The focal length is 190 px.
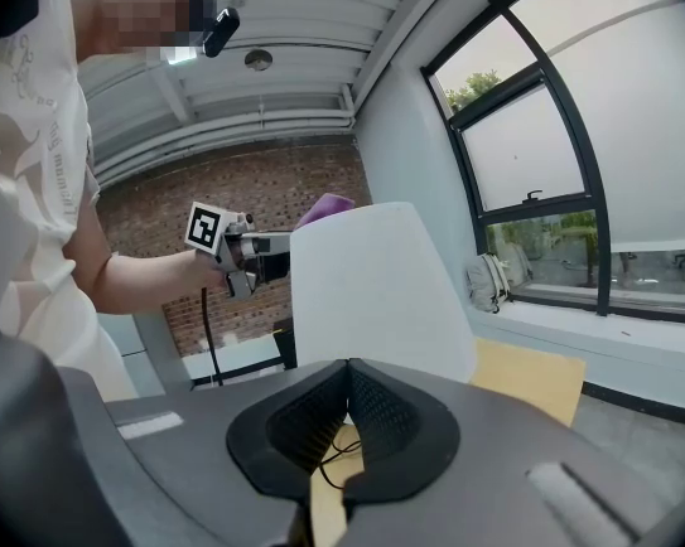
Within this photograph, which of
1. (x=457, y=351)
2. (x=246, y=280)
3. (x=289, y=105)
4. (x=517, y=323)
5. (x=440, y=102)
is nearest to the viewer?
(x=457, y=351)

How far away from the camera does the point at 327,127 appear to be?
1.92 meters

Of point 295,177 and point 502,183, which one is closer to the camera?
point 502,183

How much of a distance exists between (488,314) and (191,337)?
2822 millimetres

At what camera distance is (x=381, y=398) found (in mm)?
77

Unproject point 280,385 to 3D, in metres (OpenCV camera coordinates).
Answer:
(-0.028, 0.051, 0.079)

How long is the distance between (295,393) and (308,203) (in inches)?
86.76

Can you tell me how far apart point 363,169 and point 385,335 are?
8.305 ft

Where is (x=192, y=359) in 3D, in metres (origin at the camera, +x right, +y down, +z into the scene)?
(-1.696, 0.985, 1.749)

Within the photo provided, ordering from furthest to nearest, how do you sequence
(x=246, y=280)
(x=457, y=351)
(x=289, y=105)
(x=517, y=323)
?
(x=289, y=105)
(x=517, y=323)
(x=246, y=280)
(x=457, y=351)

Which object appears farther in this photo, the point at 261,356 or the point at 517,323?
the point at 261,356

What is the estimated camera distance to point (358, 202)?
2244 mm

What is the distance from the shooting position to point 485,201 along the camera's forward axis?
1.24 meters

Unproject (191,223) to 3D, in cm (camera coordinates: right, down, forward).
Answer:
(-23.1, -7.4, 24.2)

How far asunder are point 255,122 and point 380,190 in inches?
61.02

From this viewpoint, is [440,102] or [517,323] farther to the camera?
[440,102]

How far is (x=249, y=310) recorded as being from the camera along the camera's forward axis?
1.96 metres

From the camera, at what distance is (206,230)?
0.24m

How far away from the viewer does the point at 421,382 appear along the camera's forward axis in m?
0.07

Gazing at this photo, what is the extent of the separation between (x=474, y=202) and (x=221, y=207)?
7.983 feet

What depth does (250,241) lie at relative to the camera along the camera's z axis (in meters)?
0.27

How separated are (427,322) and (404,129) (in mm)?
1909

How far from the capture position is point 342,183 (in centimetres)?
217.3
